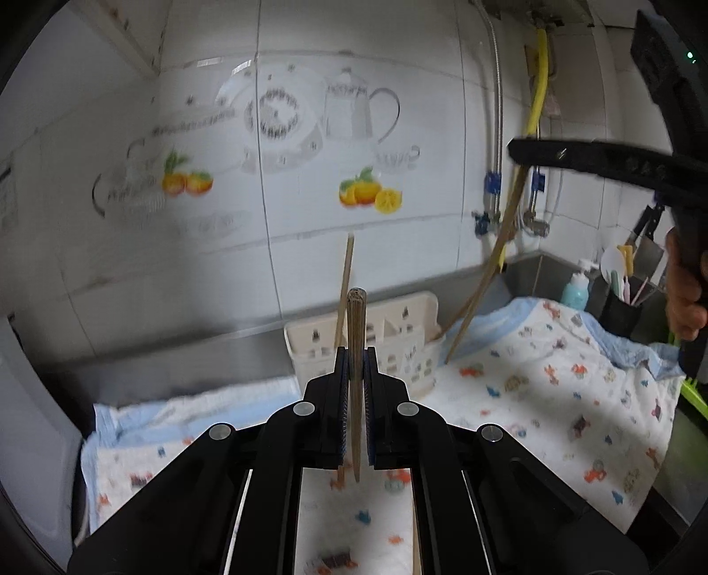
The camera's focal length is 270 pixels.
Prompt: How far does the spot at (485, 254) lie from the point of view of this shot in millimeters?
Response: 525 mm

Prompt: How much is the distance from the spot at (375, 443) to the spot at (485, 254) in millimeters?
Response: 537 mm

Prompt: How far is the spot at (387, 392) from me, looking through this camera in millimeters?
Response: 92 mm

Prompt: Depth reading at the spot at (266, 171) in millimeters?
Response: 299 mm

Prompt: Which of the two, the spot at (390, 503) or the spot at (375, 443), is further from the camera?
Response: The spot at (390, 503)

